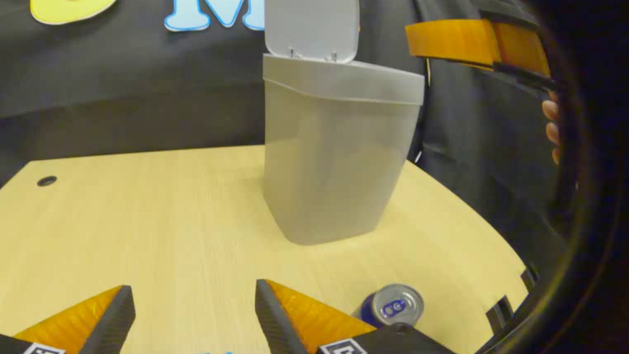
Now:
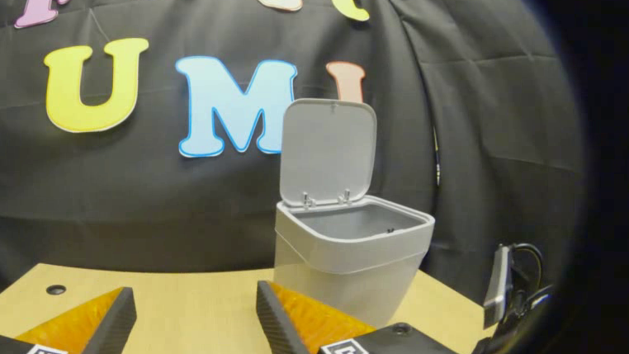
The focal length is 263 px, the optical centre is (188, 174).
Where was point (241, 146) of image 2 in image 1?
[227, 22]
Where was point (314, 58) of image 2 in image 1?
out of view
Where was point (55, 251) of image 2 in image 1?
[44, 141]
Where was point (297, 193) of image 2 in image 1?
[283, 48]
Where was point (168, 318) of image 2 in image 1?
[160, 187]
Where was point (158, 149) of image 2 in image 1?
[143, 29]
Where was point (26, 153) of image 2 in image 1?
[12, 53]
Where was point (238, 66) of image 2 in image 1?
out of view
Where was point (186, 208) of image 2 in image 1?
[173, 85]
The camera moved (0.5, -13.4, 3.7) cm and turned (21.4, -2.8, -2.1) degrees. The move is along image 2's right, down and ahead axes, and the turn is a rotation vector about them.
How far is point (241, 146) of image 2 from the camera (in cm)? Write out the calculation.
In image 1: (227, 22)
Lens distortion: too large to triangulate
Estimated depth ≈ 83.0 cm
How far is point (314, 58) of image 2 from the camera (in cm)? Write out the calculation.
In image 1: out of view, so can't triangulate
Estimated depth ≈ 82.7 cm
